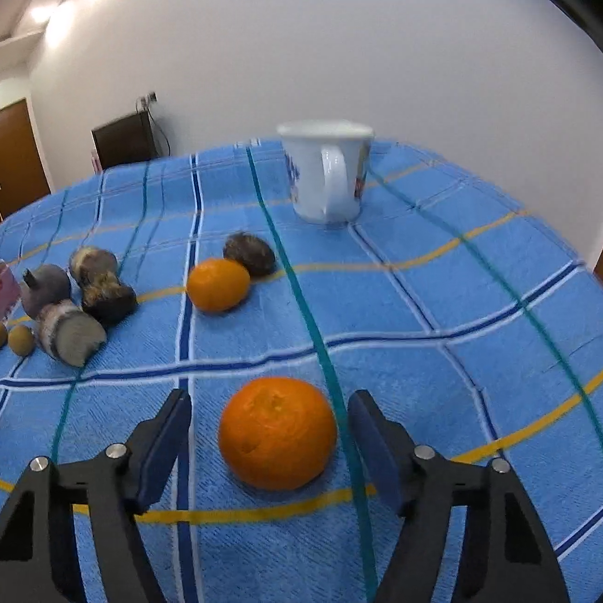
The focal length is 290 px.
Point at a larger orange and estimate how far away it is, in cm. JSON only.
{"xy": [276, 430], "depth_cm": 9.3}
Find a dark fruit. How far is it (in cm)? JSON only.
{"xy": [242, 247], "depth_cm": 20.2}
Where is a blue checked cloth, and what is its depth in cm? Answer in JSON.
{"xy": [451, 355], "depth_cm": 14.1}
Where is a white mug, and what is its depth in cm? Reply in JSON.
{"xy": [325, 153], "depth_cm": 21.4}
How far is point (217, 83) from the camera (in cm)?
106.6
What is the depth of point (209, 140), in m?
1.335
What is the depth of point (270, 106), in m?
1.043
